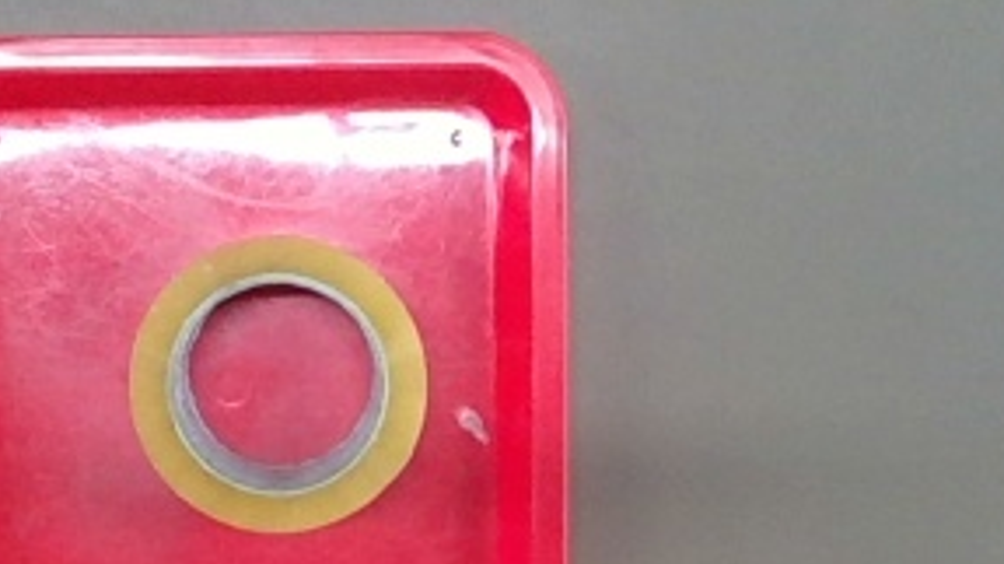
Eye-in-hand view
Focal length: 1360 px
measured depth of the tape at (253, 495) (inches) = 20.1
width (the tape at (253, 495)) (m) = 0.110
